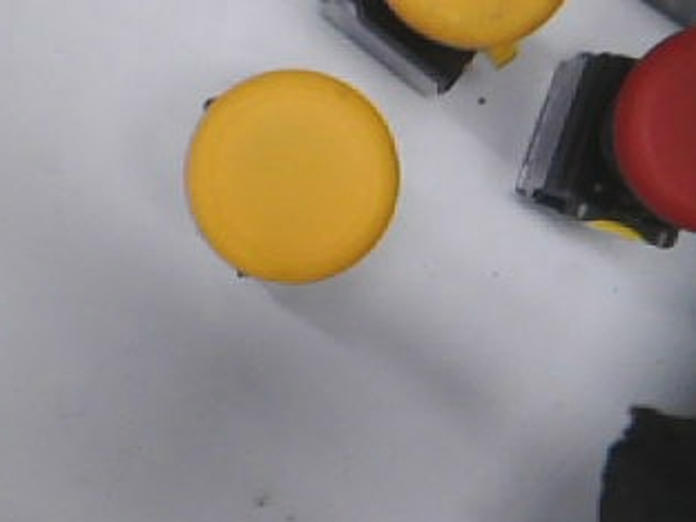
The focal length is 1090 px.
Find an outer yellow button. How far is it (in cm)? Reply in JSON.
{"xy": [291, 172], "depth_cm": 19.1}
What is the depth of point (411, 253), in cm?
26.8
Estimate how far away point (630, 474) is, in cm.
11.5
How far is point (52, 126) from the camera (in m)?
0.26
